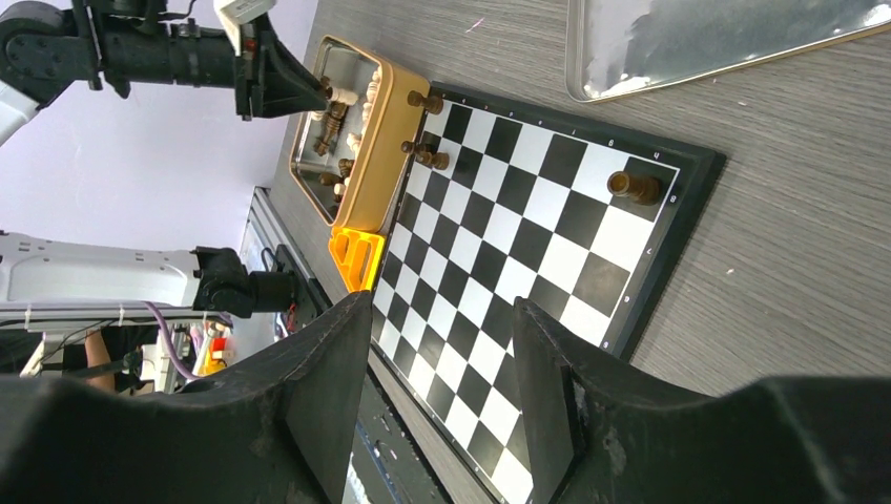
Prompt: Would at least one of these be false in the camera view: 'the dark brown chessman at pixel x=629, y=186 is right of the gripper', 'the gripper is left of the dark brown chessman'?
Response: no

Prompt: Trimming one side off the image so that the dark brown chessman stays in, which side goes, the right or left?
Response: left

